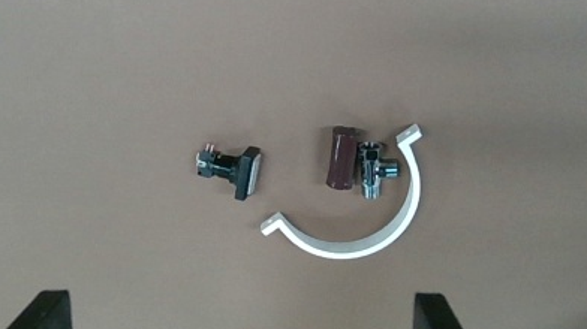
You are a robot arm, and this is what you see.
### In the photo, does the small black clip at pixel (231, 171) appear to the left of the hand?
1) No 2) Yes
2) Yes

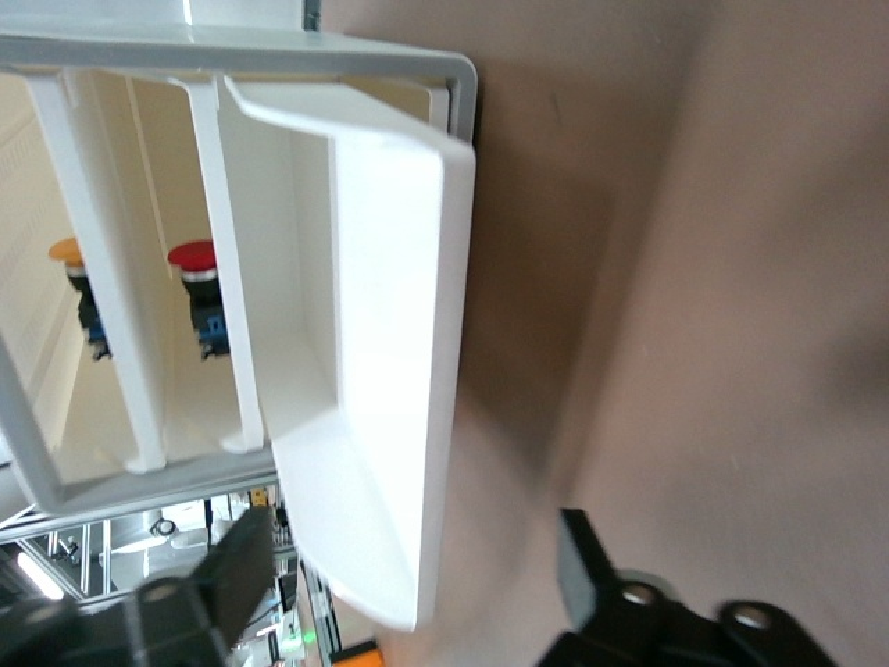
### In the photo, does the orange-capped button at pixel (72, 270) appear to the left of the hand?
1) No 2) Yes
2) Yes

